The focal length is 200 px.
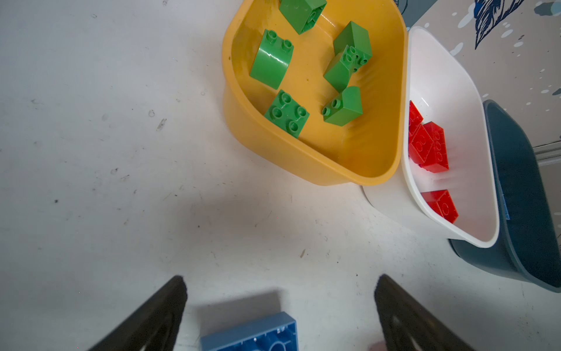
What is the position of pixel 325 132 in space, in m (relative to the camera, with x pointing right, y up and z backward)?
(0.052, 0.042, -0.226)

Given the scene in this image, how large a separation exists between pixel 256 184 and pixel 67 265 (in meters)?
0.129

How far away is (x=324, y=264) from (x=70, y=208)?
19.6cm

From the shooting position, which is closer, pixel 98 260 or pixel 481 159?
pixel 98 260

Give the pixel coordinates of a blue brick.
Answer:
(252, 334)

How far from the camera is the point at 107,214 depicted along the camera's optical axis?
0.129 metres

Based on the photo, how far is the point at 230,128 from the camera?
168mm

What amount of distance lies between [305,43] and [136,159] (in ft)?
0.737

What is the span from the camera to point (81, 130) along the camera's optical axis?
0.440ft

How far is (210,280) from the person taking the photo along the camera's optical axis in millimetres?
146

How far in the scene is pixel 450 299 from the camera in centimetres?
25.6

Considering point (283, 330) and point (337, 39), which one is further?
point (337, 39)

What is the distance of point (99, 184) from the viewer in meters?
0.131

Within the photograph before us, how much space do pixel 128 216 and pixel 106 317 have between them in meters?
0.055

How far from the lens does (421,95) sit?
13.03 inches

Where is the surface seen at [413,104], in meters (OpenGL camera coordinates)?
(0.188, 0.087, -0.276)

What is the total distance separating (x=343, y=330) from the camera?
18.2cm

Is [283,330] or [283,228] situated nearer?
[283,330]
